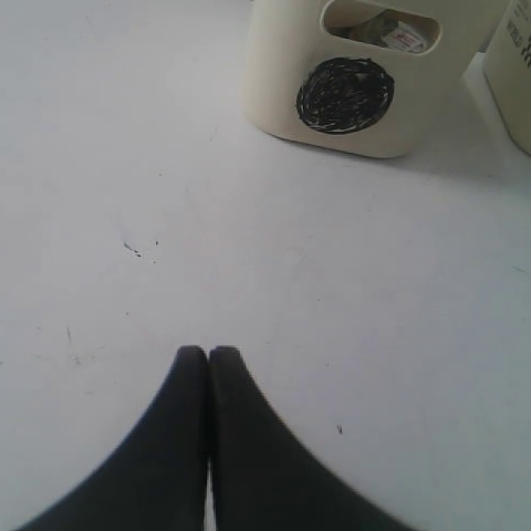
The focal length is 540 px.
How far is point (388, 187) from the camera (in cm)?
40.6
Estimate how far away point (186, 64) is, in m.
0.50
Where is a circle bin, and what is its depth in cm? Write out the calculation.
Location: (356, 77)
Opposite edges: (243, 79), (459, 79)
Size in pixels = 459 - 243 = 216 px
Physical size ~ 14.3 cm
Depth = focal length * physical size / size in pixels = 540 * 14.3 / 216 = 35.8 cm
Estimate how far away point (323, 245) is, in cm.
34.3
